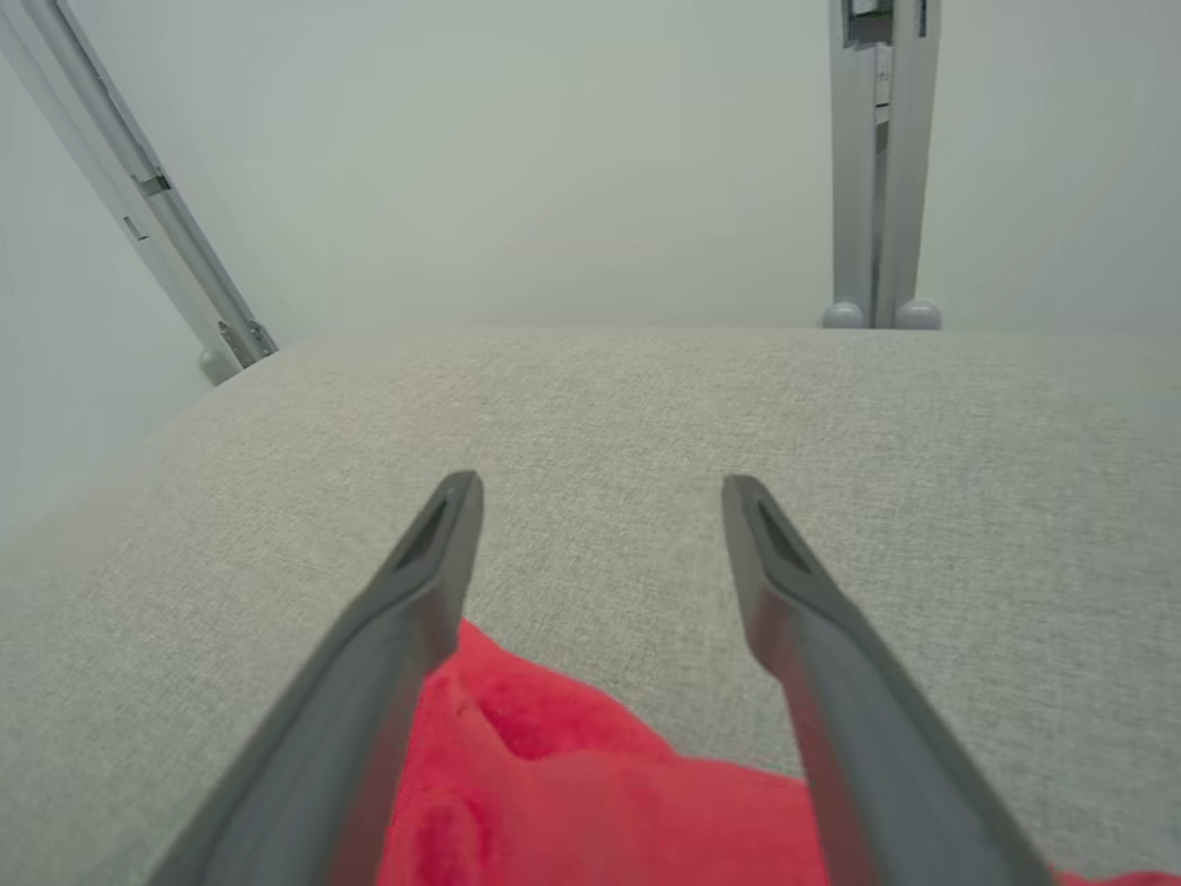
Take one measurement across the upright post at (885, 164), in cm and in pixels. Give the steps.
Actual size ≈ 7.9 cm
Edge pixels: (830, 164), (927, 164)
Apparent size = 927 - 830 = 97 px
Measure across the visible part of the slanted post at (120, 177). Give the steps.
Actual size ≈ 9.3 cm
Edge pixels: (98, 191), (155, 156)
Apparent size = √((155 - 98)² + (191 - 156)²) = 67 px
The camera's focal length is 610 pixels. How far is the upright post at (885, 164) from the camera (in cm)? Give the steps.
Depth = focal length · actual size / apparent size = 610 · 7.9 / 97 = 49.7 cm
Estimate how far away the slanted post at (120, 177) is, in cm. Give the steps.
Depth = focal length · actual size / apparent size = 610 · 9.3 / 67 = 84.7 cm
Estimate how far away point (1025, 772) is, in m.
0.153
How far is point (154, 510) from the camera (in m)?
0.374
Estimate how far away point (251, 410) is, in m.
0.453
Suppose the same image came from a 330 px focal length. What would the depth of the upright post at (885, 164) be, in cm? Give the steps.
Depth = focal length · actual size / apparent size = 330 · 7.9 / 97 = 26.9 cm
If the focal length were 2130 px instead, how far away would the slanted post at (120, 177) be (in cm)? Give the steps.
Depth = focal length · actual size / apparent size = 2130 · 9.3 / 67 = 295.7 cm
